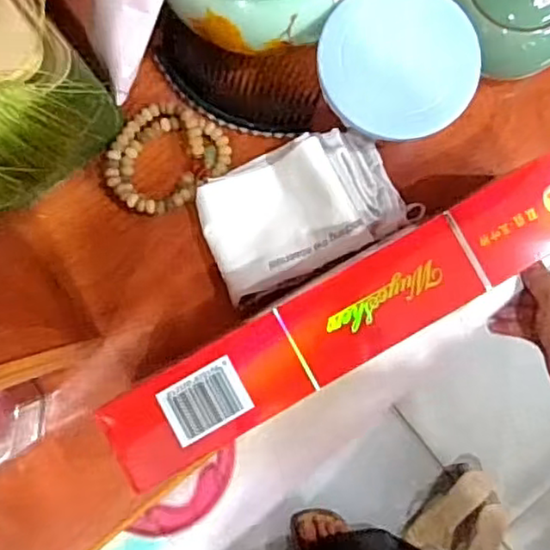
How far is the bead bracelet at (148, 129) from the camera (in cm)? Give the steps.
Opposite edges: (103, 158), (232, 158)
Actual size ≈ 8.5 cm
Size in the image = 232 - 103 = 129 px
Focal length ≈ 650 px
Distance = focal length * actual size / size in the image = 650 * 8.5 / 129 = 42.8 cm
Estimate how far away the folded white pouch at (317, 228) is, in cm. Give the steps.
Opposite edges: (210, 254), (385, 168)
Actual size ≈ 12.6 cm
Size in the image = sqrt((385 - 210)^2 + (254 - 168)^2) = 195 px
Distance = focal length * actual size / size in the image = 650 * 12.6 / 195 = 42.0 cm
